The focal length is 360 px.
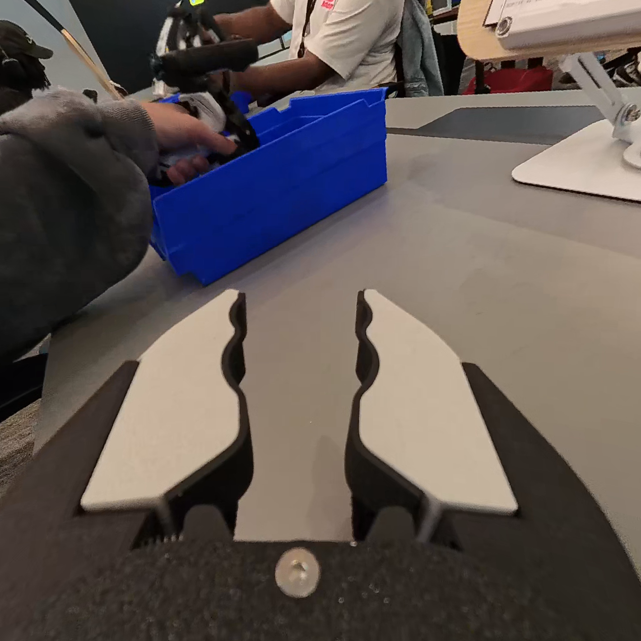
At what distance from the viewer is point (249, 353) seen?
28.1 cm

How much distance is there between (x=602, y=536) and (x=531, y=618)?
23 millimetres

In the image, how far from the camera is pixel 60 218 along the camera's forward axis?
308 millimetres

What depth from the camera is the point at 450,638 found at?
4.4 cm

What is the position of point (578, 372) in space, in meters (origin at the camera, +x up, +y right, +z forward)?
(-0.027, 0.135, 0.199)

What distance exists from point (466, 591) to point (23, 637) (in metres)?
0.055

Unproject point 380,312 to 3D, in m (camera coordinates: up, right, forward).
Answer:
(0.003, 0.018, 0.113)

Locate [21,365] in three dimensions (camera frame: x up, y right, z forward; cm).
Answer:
(-4.8, -32.3, 37.6)

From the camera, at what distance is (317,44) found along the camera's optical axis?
3.642ft

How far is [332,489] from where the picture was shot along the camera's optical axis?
0.602 feet

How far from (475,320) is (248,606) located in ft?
0.764

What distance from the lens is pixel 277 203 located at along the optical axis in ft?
1.264

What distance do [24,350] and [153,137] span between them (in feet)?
0.808

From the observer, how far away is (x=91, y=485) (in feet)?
0.202

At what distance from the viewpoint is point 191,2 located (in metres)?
2.968

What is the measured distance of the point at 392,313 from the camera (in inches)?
4.48
